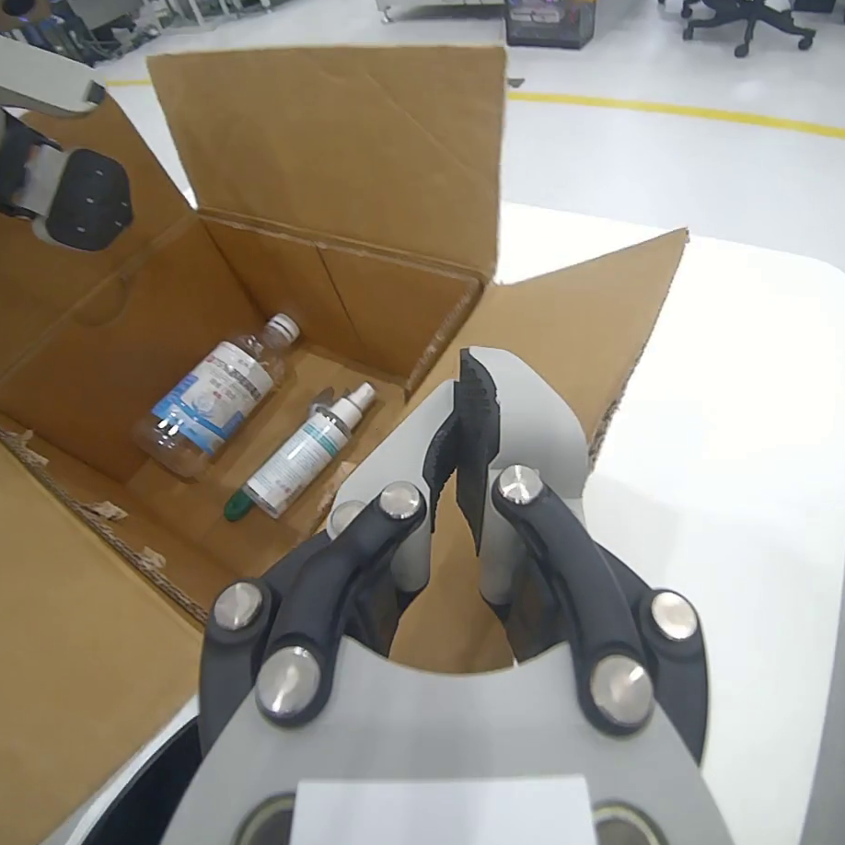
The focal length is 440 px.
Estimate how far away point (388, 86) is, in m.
0.239
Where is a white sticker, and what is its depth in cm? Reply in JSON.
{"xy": [495, 830], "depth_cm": 4.4}
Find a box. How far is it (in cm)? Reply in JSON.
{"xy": [45, 644], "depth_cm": 16.3}
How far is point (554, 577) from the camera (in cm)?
7.1
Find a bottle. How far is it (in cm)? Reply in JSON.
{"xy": [192, 422], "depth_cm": 38.8}
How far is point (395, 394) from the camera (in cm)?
43.7
